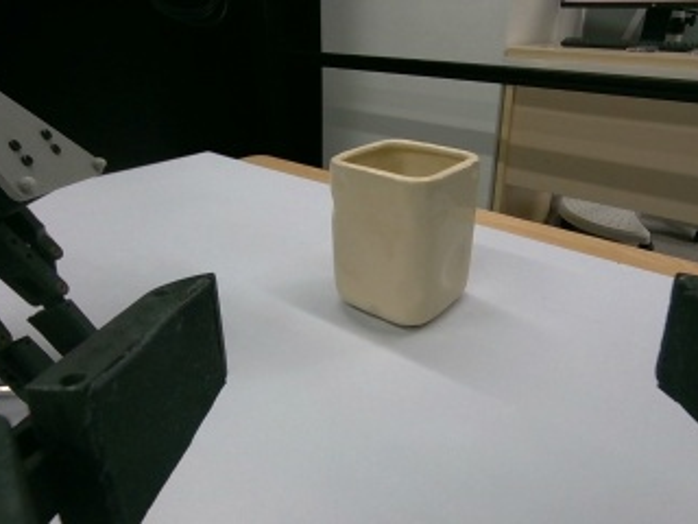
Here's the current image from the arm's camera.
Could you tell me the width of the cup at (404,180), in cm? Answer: Around 9.4 cm
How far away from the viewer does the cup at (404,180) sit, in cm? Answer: Around 26.9 cm
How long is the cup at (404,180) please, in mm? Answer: Around 132 mm
